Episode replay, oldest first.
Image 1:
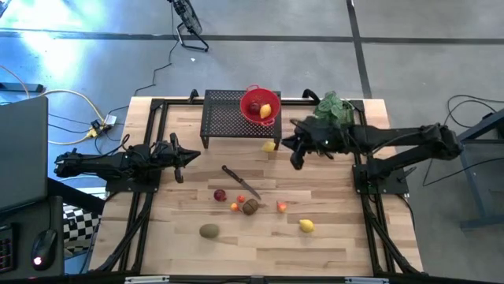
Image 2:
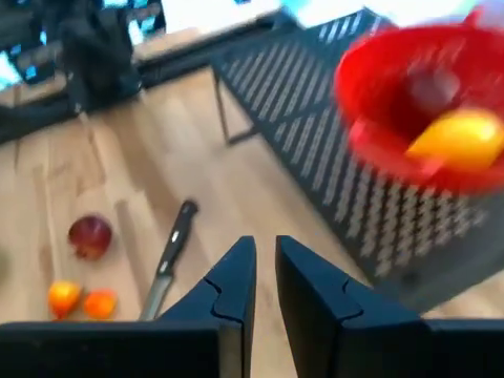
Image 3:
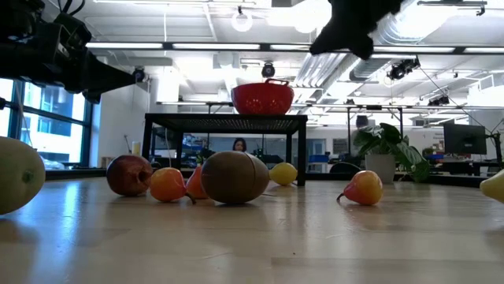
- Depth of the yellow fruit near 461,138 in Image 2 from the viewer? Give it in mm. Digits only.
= 214
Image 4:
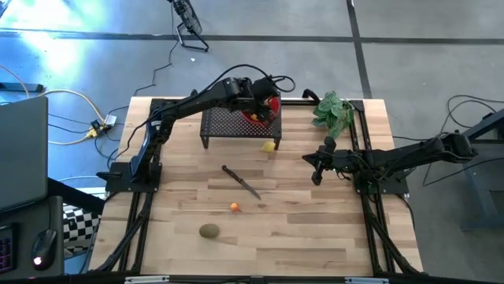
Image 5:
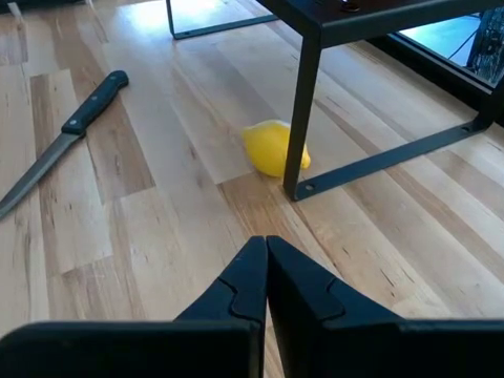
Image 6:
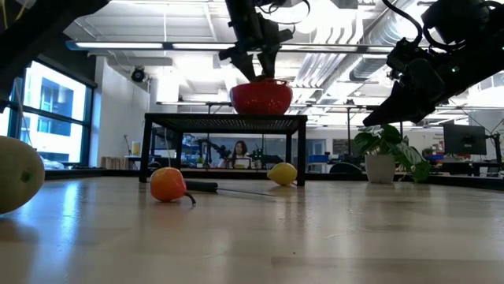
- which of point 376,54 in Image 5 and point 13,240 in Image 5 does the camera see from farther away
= point 376,54 in Image 5
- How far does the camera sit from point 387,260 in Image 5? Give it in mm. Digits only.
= 233
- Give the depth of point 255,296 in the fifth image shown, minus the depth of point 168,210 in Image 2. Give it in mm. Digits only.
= -371
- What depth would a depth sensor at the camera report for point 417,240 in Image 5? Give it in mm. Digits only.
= 245
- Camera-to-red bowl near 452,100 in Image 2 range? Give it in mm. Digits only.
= 251
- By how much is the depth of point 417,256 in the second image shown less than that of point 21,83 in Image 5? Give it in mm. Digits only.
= 148
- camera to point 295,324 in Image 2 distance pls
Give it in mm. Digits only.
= 84
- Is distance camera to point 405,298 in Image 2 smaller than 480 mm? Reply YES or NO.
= YES
